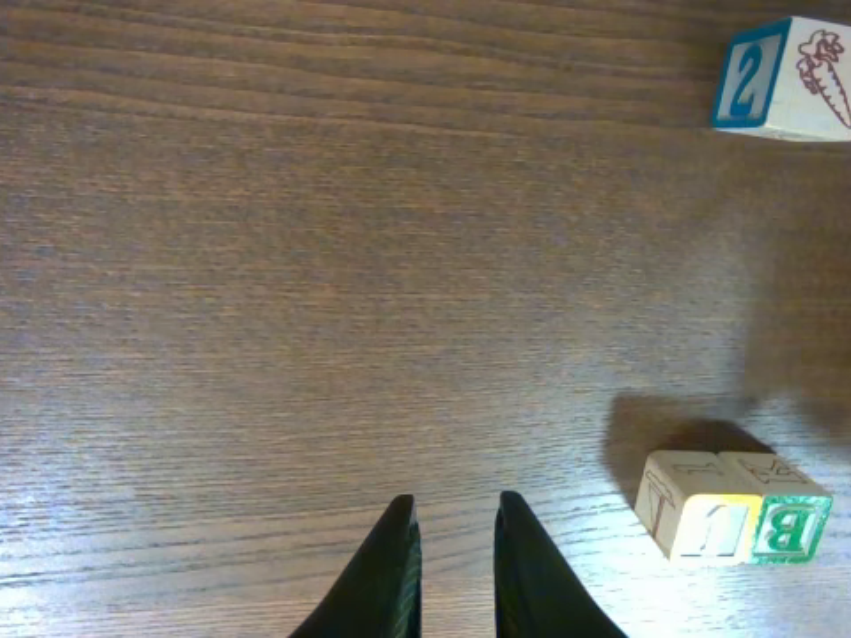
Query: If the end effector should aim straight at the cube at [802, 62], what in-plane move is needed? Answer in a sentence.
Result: Slide 9.6 centimeters right and 6.7 centimeters up.
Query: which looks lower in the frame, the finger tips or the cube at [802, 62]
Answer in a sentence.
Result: In the frame, the finger tips appear lower than the cube at [802, 62].
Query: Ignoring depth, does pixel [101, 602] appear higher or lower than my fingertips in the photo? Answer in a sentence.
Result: Pixel [101, 602] is lower in the photo.
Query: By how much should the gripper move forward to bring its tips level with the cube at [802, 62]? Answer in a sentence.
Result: The cube at [802, 62] is 10.5 centimeters ahead.
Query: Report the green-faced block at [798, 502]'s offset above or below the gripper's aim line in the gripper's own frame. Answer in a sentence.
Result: Move the gripper 7.8 centimeters down.
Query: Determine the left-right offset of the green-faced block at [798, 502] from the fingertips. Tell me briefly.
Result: Roughly 12.2 centimeters right.
